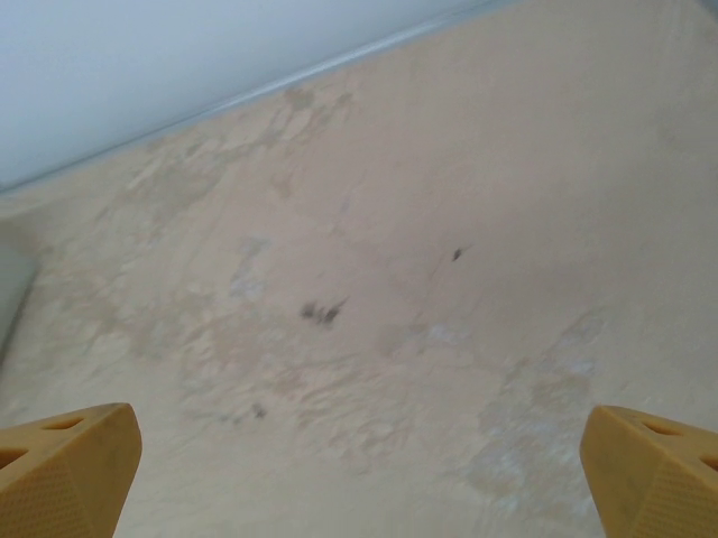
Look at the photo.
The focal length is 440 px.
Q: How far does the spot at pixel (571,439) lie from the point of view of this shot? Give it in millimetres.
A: 216
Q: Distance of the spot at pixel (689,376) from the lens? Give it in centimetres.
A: 21.2
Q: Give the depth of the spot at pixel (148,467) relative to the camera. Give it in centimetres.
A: 28.7
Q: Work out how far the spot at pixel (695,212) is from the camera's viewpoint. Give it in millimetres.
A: 251
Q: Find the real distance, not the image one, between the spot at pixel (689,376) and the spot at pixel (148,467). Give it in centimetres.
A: 31.7
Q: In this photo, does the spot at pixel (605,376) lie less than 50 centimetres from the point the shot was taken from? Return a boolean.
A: true
